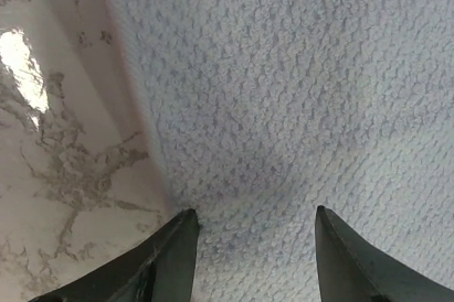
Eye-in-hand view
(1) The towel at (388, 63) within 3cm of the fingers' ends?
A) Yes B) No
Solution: B) No
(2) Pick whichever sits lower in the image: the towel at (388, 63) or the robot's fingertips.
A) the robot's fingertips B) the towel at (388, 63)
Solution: A) the robot's fingertips
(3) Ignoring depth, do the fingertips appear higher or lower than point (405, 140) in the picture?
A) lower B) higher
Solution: A) lower
